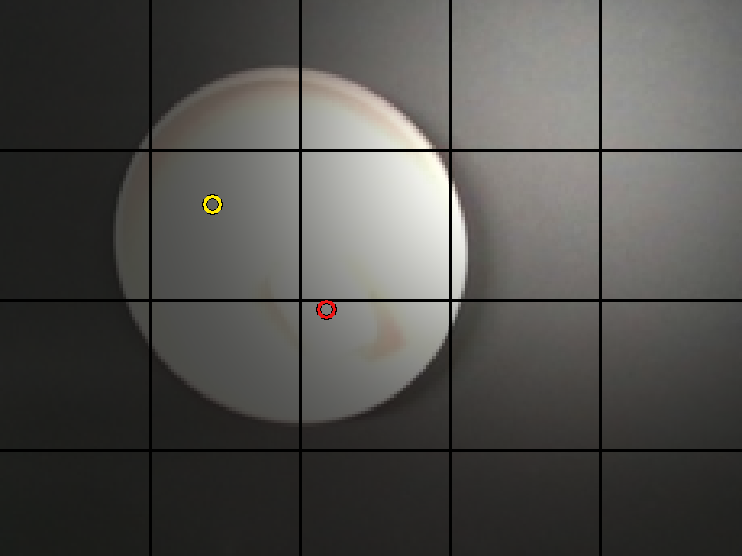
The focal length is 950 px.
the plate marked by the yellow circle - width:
198 millimeters
